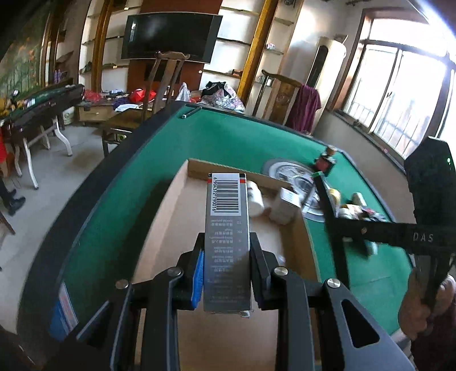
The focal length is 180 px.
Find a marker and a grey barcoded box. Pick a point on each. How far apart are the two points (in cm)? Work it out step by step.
Marker: at (193, 111), depth ≈ 59.1 cm
Grey barcoded box: at (227, 241), depth ≈ 10.0 cm
Gap in the image plane ≈ 34.9 cm
Depth gap = 59.1 − 10.0 = 49.1 cm
Total distance = √(gap in the image plane² + depth gap²) = √(34.9² + 49.1²) = 60.2 cm
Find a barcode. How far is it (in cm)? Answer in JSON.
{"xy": [225, 193], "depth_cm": 11.1}
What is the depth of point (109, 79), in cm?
175.1
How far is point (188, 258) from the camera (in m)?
0.091
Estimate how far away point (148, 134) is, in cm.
40.0
